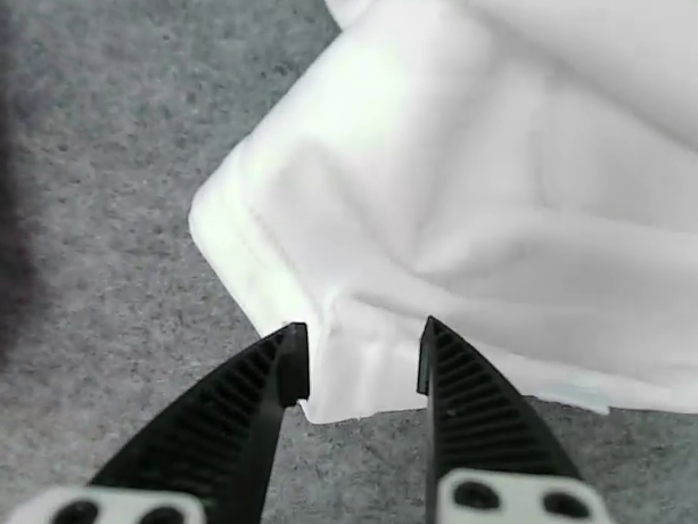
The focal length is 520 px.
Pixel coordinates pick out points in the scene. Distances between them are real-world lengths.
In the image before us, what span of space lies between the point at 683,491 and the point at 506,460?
151 millimetres

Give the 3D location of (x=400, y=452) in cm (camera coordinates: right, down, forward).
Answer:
(1.7, 6.5, 17.7)

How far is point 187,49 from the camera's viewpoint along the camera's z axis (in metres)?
0.121

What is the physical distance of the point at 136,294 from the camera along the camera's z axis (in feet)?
0.482

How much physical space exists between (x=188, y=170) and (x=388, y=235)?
55mm

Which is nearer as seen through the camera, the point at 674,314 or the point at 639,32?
the point at 639,32

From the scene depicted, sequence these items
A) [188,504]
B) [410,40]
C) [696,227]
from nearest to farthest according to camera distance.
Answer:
[188,504]
[410,40]
[696,227]

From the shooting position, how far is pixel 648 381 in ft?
0.542

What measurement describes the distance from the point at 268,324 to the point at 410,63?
0.080 m

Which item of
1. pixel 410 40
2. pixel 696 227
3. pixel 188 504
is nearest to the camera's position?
pixel 188 504

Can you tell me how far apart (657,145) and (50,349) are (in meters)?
0.178

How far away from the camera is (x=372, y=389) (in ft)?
0.515

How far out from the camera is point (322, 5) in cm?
11.8

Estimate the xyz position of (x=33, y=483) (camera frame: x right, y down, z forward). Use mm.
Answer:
(-110, 77, 178)

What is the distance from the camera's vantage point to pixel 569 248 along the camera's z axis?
0.473ft

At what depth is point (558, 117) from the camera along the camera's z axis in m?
0.131

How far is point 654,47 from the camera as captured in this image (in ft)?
0.395

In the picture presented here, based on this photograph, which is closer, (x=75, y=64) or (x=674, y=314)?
(x=75, y=64)

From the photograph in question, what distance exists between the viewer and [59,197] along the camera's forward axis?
0.440ft

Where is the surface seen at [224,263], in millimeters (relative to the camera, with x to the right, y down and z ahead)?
(-34, 0, 141)

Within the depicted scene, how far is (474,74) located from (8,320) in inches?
5.75

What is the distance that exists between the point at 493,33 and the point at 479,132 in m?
0.023

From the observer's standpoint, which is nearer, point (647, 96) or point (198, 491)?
point (198, 491)
